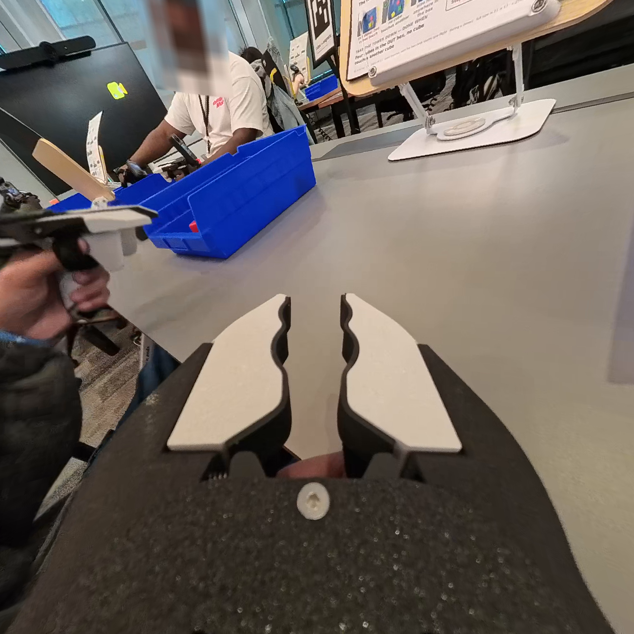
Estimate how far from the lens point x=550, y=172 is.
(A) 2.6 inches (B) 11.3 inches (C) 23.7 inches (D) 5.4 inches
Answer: B
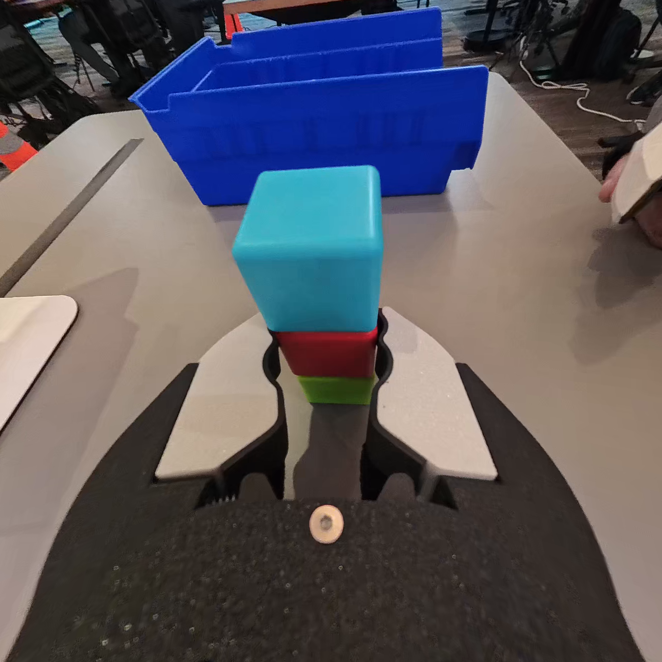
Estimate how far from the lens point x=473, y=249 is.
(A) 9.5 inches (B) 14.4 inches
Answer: A
